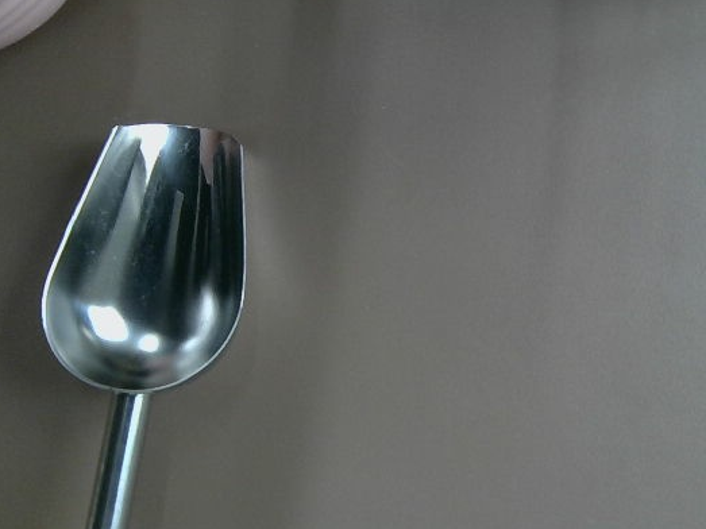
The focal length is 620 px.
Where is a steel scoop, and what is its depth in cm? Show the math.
Location: (146, 255)
Endpoints: (40, 311), (189, 378)
Apparent span = √((189 − 40)² + (378 − 311)²) = 163 px
Real span ≈ 8.1 cm
Depth = focal length × real span / apparent span = 620 × 8.1 / 163 = 30.8 cm
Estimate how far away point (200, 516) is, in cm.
34.8
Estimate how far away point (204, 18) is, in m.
0.354
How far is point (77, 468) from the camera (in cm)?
34.5
